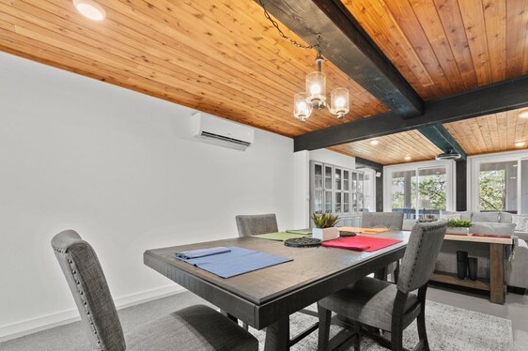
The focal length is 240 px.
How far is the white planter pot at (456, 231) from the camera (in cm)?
304.1
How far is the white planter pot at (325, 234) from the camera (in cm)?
171.9
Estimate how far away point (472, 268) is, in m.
2.920
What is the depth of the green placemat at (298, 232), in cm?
216.2
